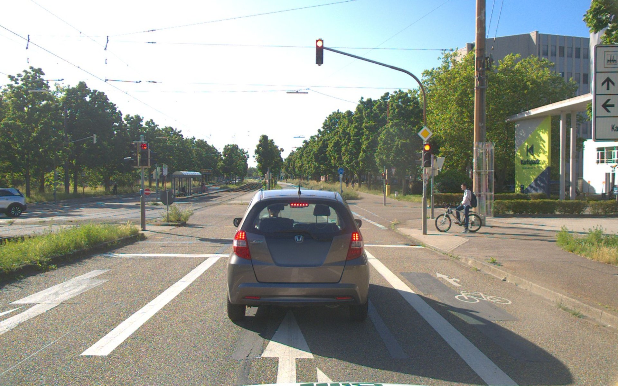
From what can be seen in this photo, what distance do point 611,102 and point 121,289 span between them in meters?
9.59

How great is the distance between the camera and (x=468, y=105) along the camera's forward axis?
197 ft

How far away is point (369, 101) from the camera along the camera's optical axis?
78.5 meters

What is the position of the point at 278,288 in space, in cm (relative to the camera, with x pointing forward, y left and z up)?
(567, 39, -102)

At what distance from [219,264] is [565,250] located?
346 inches

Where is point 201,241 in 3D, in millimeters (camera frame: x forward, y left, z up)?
(15421, 3323, -1452)

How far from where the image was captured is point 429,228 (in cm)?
2125

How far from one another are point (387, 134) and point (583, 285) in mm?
46391

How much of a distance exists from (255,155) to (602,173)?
5201 centimetres

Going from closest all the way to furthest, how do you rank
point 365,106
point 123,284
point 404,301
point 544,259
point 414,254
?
point 404,301
point 123,284
point 544,259
point 414,254
point 365,106

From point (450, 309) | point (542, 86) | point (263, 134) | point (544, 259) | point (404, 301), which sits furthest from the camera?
point (263, 134)

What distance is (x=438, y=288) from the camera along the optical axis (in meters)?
8.41

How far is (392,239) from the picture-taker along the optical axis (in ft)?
56.8

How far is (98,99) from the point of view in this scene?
6784 cm

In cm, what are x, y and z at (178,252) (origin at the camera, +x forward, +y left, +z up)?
(1264, 329, -145)

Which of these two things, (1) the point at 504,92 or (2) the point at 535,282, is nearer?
(2) the point at 535,282

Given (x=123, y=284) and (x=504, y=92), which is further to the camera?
(x=504, y=92)

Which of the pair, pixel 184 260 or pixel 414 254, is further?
pixel 414 254

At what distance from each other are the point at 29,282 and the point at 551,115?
160 feet

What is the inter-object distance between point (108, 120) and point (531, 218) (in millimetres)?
54615

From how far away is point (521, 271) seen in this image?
31.3ft

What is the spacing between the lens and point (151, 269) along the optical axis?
992 cm

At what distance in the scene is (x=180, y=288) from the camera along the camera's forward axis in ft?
26.5
